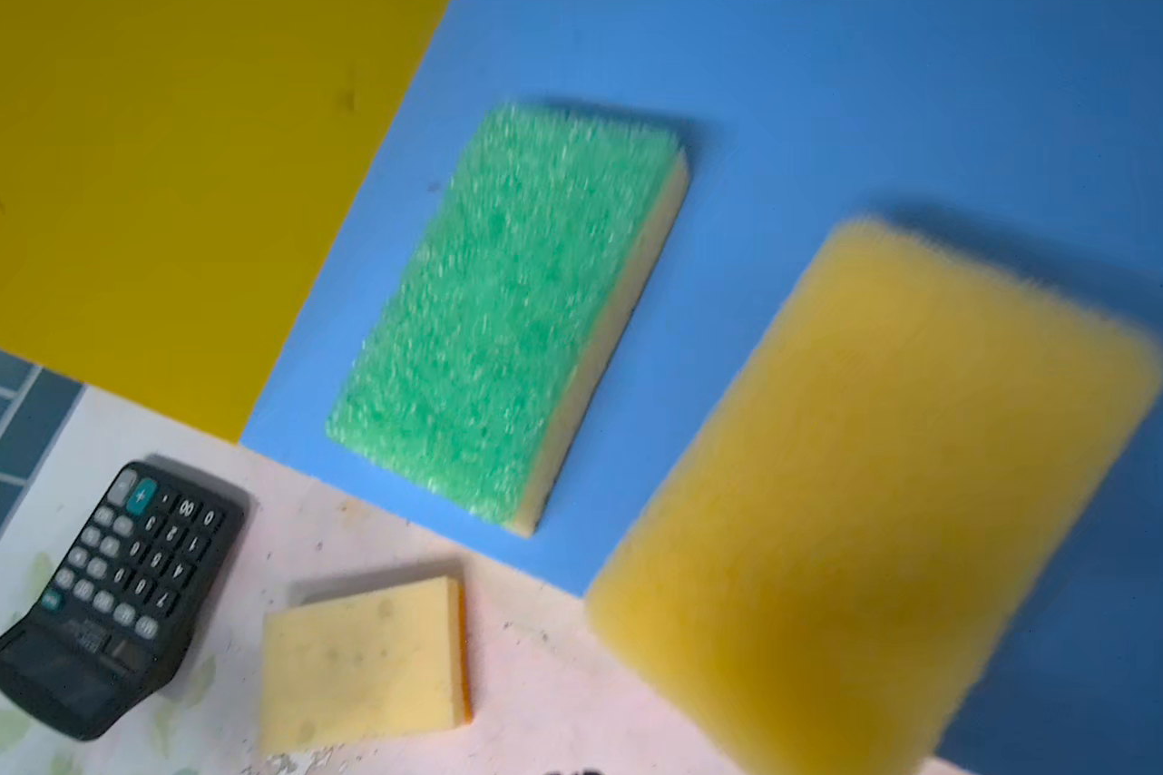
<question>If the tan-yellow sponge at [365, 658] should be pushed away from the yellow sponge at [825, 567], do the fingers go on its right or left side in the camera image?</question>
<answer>Right.</answer>
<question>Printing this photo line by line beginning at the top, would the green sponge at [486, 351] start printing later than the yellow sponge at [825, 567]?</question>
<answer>No.</answer>
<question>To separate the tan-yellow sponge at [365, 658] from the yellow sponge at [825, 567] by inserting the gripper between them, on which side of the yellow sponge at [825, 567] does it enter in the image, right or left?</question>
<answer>Left.</answer>
